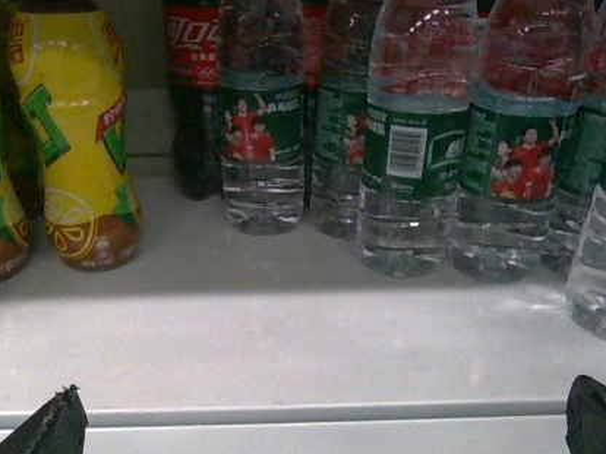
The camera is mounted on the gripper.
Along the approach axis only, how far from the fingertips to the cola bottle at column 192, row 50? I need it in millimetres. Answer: 407 millimetres
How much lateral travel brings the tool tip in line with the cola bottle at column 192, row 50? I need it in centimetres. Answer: Left: 6.8 centimetres
